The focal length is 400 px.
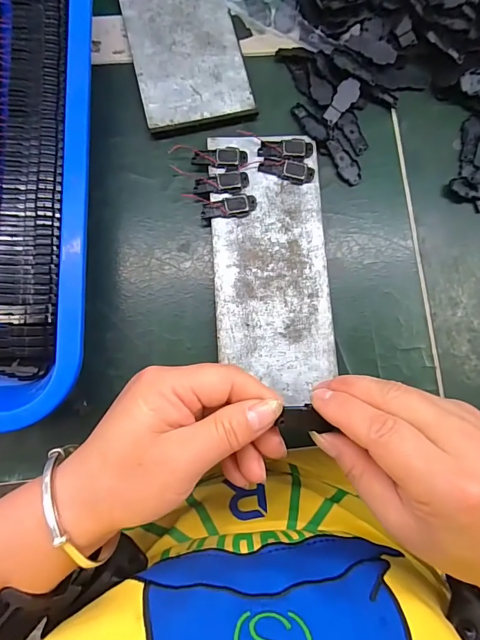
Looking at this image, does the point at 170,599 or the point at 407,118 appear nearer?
the point at 170,599

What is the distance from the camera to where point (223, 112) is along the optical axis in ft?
0.955

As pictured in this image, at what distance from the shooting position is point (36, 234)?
0.261 m

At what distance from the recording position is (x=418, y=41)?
12.00 inches

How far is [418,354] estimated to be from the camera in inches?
10.96

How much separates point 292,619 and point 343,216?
0.249m

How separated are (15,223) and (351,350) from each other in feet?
0.788

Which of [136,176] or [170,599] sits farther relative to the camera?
[136,176]

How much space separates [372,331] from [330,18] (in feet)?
0.767

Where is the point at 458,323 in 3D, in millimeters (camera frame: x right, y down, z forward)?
(157, 2, 284)

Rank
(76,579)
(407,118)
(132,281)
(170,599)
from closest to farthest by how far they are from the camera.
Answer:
(170,599), (76,579), (132,281), (407,118)

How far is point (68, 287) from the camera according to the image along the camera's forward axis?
23.0 centimetres

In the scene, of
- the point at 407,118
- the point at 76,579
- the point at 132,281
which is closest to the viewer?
the point at 76,579

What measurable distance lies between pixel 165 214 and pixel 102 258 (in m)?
0.054

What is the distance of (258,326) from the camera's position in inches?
10.55

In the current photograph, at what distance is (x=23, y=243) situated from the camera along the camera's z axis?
259 millimetres

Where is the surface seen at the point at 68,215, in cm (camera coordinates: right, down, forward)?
(-10.2, -6.2, 23.7)

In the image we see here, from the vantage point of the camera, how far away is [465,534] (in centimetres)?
16.4

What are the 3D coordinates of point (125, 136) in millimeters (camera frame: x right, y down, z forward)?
(-84, -135, 293)

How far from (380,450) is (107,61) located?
1.074 feet

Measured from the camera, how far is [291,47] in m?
0.305

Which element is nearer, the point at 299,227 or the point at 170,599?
the point at 170,599

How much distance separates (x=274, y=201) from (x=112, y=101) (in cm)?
14.5
